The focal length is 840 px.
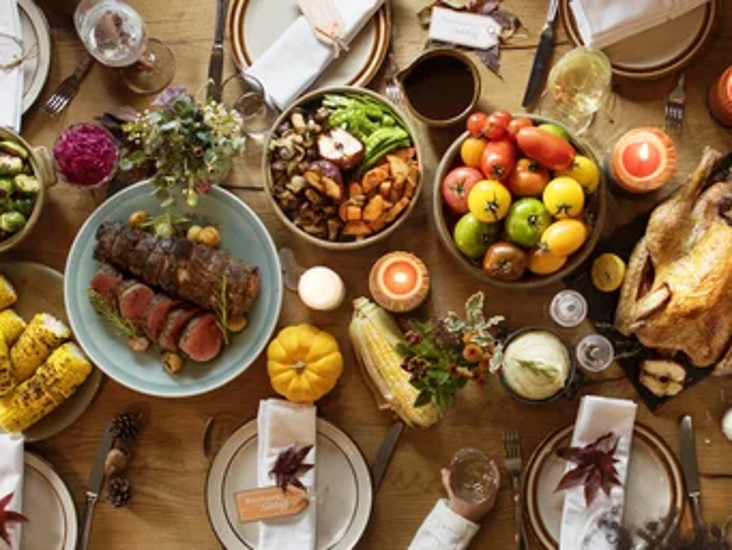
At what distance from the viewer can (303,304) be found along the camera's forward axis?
7.65 ft

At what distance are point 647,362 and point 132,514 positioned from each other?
1.46m

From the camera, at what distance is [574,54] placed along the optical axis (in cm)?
218

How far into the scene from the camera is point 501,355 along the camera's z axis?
213 cm

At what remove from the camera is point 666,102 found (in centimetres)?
228

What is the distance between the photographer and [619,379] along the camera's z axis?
2.22 meters

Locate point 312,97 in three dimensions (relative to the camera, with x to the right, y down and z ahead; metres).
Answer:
(-0.14, -0.47, 2.22)

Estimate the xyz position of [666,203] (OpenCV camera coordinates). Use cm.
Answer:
(77, -18, 209)

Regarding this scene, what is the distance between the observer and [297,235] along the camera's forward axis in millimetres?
2288

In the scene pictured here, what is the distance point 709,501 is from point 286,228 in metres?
1.37

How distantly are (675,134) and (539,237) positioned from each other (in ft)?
1.88

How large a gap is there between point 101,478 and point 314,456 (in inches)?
22.9

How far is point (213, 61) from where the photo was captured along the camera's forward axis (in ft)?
7.76

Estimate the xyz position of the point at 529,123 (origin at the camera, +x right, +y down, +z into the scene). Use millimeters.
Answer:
(406, -376, 2051)

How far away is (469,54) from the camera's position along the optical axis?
2327 mm

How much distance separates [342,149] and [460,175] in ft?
1.02

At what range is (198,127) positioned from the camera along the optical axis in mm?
2082

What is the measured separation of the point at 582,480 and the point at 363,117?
1.10 m
